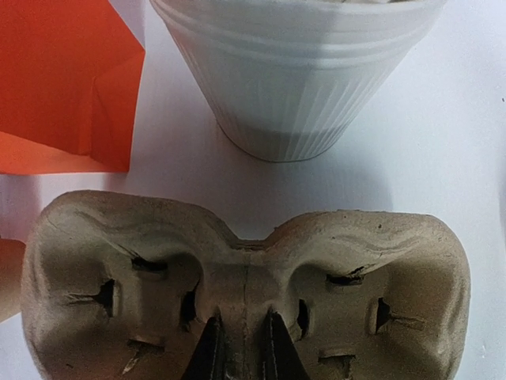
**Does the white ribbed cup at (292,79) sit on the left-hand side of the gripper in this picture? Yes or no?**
No.

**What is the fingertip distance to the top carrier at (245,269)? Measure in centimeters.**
2.5 cm.

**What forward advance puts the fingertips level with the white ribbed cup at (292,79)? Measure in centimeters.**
1.6 cm.

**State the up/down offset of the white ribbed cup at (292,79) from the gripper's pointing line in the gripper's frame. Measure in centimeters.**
8.4 cm up.

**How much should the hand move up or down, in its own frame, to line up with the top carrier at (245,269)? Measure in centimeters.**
2.4 cm up.

